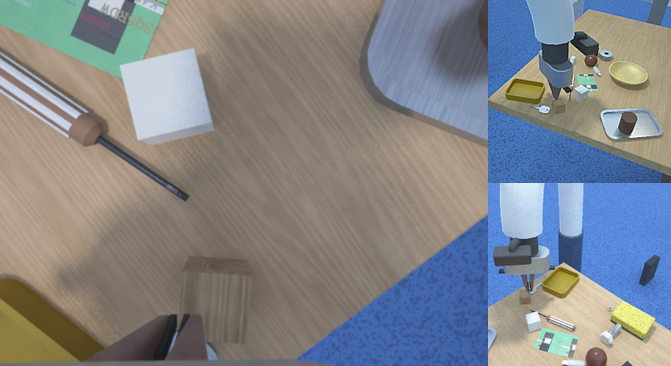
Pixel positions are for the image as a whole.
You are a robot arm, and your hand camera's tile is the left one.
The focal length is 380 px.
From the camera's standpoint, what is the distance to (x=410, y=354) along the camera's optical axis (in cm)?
114.6

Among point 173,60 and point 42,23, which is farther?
point 42,23

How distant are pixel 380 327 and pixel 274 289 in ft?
3.65

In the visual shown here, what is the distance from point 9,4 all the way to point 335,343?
3.877 feet

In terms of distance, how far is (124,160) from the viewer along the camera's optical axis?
16.4 centimetres

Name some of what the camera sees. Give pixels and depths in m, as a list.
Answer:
- screwdriver (36, 96): 0.149 m
- block (217, 297): 0.142 m

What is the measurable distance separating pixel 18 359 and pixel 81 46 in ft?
0.45

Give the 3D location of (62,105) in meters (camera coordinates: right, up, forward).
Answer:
(-0.073, 0.031, 0.150)

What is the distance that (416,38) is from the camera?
165 millimetres

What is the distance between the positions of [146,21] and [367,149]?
0.363ft

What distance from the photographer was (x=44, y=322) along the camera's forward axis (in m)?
0.15

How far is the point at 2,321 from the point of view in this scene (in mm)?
161

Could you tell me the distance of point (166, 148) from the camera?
165 mm

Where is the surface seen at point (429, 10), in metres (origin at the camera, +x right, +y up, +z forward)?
(0.079, 0.074, 0.165)

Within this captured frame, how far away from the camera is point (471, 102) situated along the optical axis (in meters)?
0.17

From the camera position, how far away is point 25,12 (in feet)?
0.52
